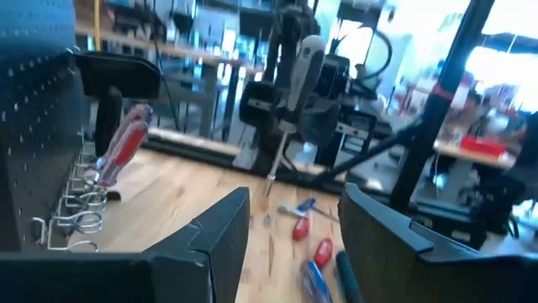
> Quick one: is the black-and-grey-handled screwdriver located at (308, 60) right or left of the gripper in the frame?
Right.
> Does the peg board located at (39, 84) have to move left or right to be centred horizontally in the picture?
Right.
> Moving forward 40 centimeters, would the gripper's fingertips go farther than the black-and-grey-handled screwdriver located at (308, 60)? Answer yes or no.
Yes.
